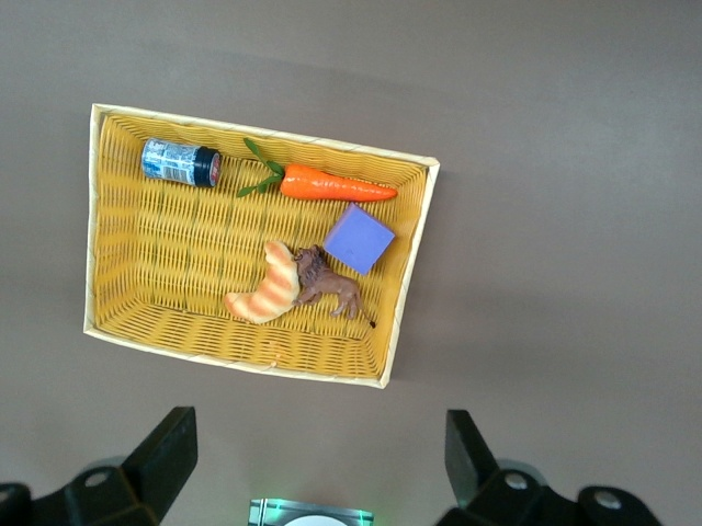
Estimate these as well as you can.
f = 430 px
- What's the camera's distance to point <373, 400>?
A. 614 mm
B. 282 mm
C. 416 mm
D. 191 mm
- A
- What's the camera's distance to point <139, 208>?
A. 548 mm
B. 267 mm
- A
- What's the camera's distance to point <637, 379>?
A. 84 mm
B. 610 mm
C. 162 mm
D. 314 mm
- B
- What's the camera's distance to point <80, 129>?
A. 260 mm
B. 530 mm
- B
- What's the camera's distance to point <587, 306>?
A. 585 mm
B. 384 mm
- A
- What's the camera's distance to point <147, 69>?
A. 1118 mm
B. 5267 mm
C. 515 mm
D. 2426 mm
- C
